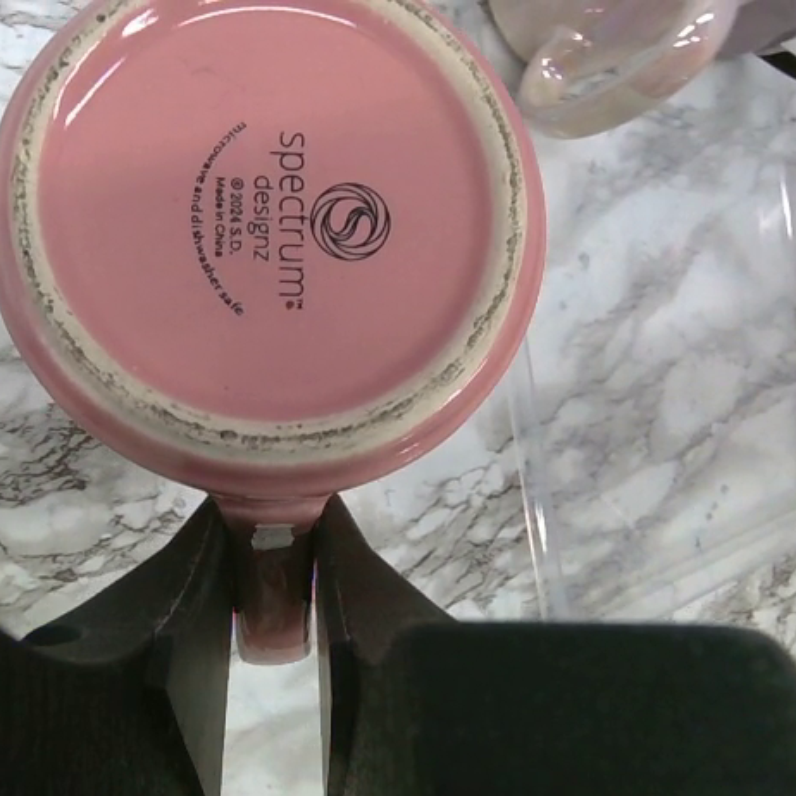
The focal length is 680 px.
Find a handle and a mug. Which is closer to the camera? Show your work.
Handle: at (590, 78), depth ~ 24.4 cm
Mug: at (264, 223), depth ~ 9.7 cm
Comparison: 9.7 < 24.4
Closer: mug
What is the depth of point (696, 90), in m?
0.347
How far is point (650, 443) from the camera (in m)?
0.356
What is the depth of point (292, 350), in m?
0.096
